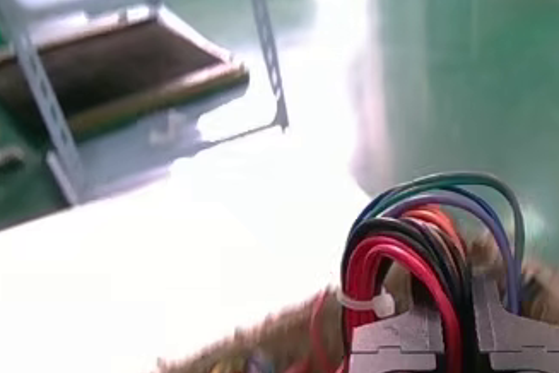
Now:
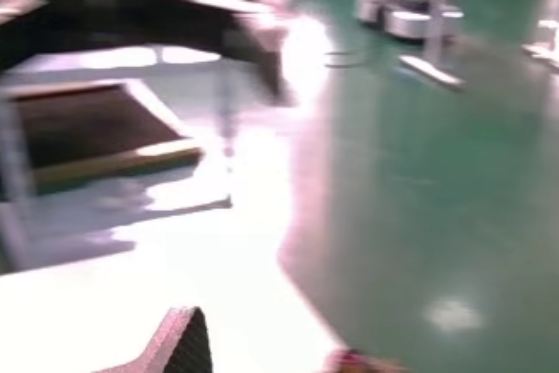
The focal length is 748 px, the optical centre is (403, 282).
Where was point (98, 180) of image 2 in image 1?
[142, 117]
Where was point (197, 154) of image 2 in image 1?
[241, 78]
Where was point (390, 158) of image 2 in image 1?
[444, 61]
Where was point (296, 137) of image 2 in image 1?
[343, 50]
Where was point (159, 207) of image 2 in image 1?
[210, 137]
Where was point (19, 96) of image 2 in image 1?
[50, 46]
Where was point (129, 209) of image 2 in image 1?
[179, 143]
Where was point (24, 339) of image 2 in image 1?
[76, 283]
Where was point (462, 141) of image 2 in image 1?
[518, 32]
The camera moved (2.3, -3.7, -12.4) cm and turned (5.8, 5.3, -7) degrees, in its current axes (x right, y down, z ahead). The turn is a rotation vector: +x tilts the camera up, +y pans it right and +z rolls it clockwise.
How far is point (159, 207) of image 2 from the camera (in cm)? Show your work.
Match in image 1: (210, 137)
Lens distortion: small
With the camera's turn undone = (210, 137) rotated by (-5.8, -5.3, 7) degrees = (153, 184)
Disparity in y = 184 − 207 = -23 px
Pixels from centre = 184 − 282 = -98 px
Depth = (focal length × move down − pixels from centre × move ahead) ÷ disparity = (748 × (-3.7) − (-98) × (-12.4)) ÷ (-23) = (-2767.6 − 1215.2) ÷ (-23) = -3982.8 ÷ (-23) = 173.2 cm
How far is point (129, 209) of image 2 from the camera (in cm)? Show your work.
Match in image 1: (179, 143)
Lens distortion: small
With the camera's turn undone = (179, 143) rotated by (-5.8, -5.3, 7) degrees = (120, 186)
Disparity in y = 186 − 209 = -23 px
Pixels from centre = 186 − 282 = -96 px
Depth = (focal length × move down − pixels from centre × move ahead) ÷ disparity = (748 × (-3.7) − (-96) × (-12.4)) ÷ (-23) = (-2767.6 − 1190.4) ÷ (-23) = -3958 ÷ (-23) = 172.1 cm
